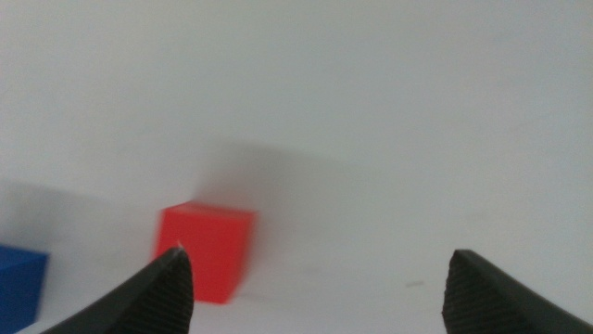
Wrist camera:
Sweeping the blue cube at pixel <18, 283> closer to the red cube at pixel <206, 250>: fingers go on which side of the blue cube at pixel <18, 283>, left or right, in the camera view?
Left.
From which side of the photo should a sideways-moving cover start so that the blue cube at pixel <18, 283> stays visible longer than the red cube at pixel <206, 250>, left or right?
Right.
